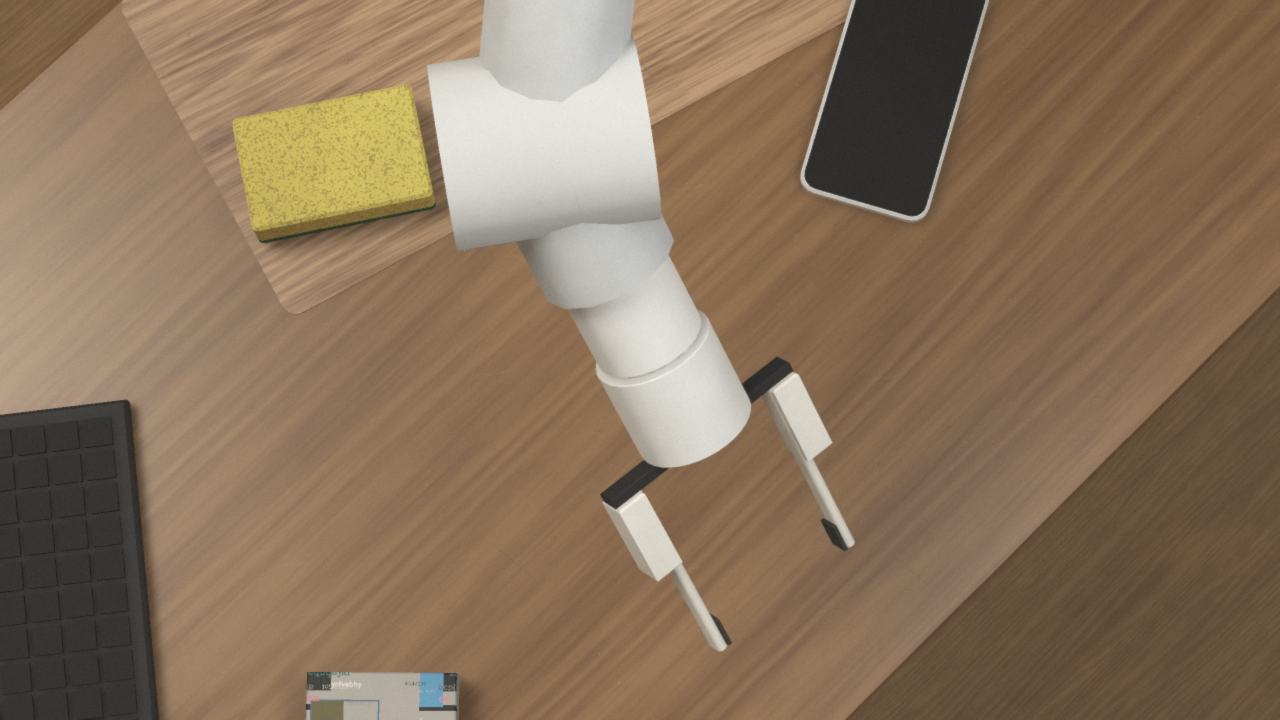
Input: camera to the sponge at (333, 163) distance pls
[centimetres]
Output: 158 centimetres
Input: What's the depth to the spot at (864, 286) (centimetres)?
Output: 160 centimetres
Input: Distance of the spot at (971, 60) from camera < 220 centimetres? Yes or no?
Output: Yes
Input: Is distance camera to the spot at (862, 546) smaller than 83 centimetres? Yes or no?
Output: No
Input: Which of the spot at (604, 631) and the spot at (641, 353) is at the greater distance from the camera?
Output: The spot at (604, 631)
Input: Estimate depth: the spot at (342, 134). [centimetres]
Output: 158 centimetres
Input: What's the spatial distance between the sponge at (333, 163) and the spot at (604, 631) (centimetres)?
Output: 31 centimetres
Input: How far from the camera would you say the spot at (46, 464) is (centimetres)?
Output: 156 centimetres
